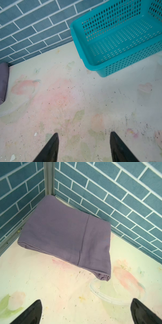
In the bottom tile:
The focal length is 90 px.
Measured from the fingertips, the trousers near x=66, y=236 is 28 cm away.
